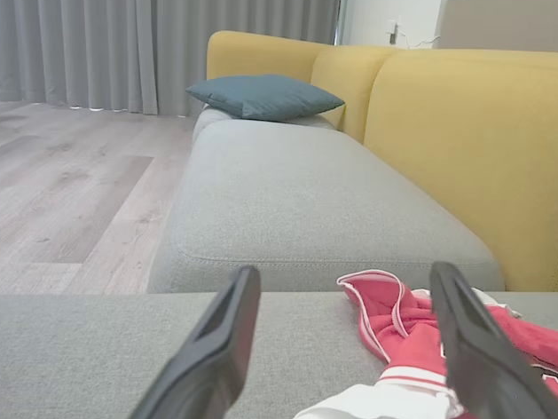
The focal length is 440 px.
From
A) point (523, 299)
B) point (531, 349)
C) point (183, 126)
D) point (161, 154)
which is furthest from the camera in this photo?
point (183, 126)

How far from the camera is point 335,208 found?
739 mm

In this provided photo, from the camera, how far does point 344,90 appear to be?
189.4 centimetres

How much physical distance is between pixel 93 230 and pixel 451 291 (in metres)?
1.502

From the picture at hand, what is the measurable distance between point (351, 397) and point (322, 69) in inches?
92.79

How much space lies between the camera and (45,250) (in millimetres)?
1305

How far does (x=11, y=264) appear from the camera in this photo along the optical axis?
122.4 cm

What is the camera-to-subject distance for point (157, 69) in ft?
11.766

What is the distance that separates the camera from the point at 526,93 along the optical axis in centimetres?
73.1

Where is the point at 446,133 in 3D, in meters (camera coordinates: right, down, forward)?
(0.396, -0.181, 0.994)

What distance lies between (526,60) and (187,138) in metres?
2.323

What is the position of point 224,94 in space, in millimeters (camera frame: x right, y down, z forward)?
(-197, -433, 1719)

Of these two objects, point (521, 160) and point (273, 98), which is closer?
point (521, 160)

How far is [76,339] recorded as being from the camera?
0.365 metres

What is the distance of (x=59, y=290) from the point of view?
1109mm

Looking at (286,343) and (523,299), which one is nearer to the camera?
(286,343)

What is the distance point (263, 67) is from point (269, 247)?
2.349 meters

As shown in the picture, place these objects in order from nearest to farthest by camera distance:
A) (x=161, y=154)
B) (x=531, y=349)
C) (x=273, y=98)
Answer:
1. (x=531, y=349)
2. (x=273, y=98)
3. (x=161, y=154)

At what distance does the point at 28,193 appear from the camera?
173.7cm

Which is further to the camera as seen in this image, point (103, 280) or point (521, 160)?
point (103, 280)

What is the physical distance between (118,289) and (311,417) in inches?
39.46

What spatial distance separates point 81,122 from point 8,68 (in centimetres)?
90.3

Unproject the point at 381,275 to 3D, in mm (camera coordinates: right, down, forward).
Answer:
(97, 62, 396)
